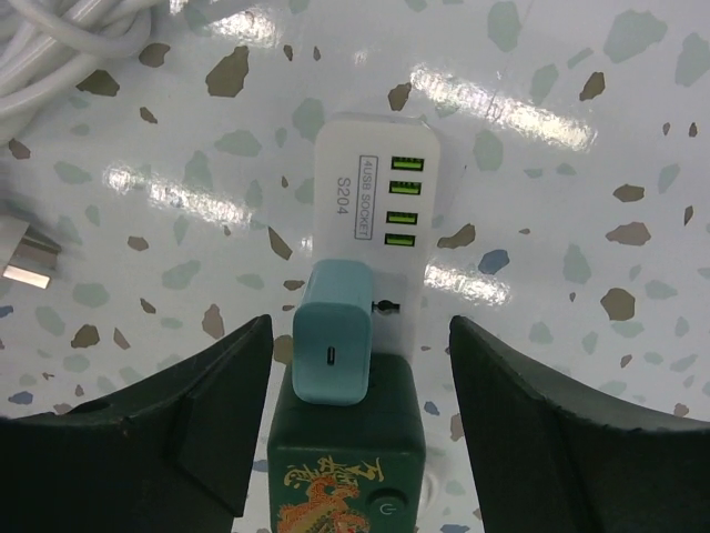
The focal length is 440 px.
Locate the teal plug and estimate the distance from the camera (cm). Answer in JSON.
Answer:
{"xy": [333, 344], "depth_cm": 15.5}

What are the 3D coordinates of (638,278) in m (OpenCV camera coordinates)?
(0.138, 0.002, 0.217)

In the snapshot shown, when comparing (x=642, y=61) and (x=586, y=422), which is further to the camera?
(x=642, y=61)

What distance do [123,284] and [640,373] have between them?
0.929 feet

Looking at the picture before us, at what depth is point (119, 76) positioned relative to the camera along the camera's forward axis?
7.35 inches

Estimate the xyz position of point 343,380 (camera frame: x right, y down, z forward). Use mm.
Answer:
(-7, 39, 159)

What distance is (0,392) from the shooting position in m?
0.255

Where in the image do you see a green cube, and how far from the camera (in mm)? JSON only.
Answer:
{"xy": [346, 466], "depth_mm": 151}

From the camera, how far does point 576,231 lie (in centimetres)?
20.9

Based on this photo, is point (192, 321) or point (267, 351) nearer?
point (267, 351)

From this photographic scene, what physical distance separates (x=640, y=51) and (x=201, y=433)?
21.2 centimetres

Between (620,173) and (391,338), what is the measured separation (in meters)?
0.130

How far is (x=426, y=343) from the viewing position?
0.235m

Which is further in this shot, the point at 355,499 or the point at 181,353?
the point at 181,353

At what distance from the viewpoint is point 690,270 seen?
215 millimetres

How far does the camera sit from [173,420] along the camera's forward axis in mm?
74

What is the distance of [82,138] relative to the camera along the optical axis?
197mm

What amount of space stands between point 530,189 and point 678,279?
0.303 ft

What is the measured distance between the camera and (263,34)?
0.588ft

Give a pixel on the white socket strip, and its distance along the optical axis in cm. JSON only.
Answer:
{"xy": [377, 200], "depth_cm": 18.4}
